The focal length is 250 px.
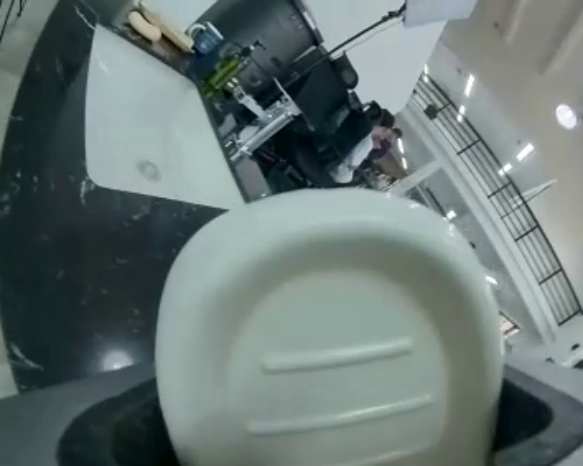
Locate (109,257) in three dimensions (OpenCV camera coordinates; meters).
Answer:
(-0.176, 0.023, 0.221)

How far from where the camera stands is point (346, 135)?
6.791 feet

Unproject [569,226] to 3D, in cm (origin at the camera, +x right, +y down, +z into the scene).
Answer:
(659.6, -17.8, 379.3)

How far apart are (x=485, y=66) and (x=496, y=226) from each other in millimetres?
4490

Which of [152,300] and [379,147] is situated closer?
[152,300]

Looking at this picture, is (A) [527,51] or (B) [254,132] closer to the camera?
(B) [254,132]

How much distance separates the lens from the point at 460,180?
208.87 inches

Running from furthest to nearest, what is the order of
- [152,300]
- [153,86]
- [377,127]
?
[377,127] > [153,86] > [152,300]

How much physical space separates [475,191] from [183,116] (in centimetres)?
663.9

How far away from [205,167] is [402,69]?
12.104 feet

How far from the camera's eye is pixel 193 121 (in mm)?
534

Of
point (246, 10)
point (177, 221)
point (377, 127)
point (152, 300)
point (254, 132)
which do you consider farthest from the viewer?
point (377, 127)

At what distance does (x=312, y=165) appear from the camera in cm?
180.9

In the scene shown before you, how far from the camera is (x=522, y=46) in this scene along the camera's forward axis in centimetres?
385.0

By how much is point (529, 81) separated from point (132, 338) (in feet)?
27.39

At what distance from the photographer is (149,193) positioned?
1.023 feet

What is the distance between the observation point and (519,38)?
3781 mm

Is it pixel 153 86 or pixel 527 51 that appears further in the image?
pixel 527 51

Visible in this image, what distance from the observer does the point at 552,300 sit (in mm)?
3885

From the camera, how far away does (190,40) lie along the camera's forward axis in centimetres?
66.8

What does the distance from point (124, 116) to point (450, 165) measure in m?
6.82

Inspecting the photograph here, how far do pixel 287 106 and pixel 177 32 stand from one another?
443 millimetres

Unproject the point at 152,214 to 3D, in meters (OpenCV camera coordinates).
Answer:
(-0.170, -0.022, 0.293)
